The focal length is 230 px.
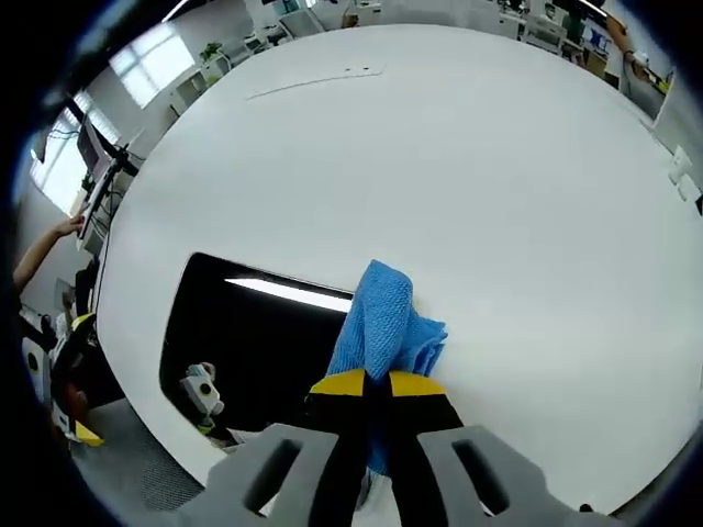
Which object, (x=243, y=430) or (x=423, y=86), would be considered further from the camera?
(x=423, y=86)

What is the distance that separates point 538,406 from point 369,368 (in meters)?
0.130

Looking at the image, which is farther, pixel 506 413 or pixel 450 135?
pixel 450 135

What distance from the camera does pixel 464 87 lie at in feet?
0.809

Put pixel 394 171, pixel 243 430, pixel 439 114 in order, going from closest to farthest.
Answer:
pixel 243 430
pixel 394 171
pixel 439 114

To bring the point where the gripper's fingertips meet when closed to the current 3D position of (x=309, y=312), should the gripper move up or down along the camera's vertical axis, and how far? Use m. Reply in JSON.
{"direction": "up", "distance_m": 0.025}

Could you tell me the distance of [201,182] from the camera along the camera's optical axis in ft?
0.829

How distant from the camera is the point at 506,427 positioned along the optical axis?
10.4cm

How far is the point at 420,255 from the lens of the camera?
0.523 ft

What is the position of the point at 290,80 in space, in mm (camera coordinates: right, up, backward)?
(-151, 384, -343)

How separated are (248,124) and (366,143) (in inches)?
9.05

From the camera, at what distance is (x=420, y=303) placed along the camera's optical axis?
0.479 feet

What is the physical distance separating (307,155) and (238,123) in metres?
0.220

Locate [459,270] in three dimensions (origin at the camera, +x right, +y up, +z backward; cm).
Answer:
(6.6, -0.2, -15.0)

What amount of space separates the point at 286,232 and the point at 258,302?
63 mm

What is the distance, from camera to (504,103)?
22.2cm

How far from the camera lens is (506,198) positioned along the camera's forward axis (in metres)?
0.166

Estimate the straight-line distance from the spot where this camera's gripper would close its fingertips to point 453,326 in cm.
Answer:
5.0

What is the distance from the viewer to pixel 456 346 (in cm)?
13.2

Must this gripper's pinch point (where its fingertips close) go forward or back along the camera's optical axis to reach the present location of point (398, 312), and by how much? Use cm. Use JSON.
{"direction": "back", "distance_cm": 2.7}

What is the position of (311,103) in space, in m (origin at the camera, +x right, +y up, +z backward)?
(-0.078, 0.243, -0.275)

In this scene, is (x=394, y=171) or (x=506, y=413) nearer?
(x=506, y=413)

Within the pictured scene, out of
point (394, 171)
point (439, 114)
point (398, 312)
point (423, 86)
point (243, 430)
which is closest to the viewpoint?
point (398, 312)

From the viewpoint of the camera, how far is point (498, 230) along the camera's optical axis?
157 mm

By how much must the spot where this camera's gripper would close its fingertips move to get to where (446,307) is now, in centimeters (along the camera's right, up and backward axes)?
(4.2, 2.9, -1.5)

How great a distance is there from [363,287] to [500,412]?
0.404 feet
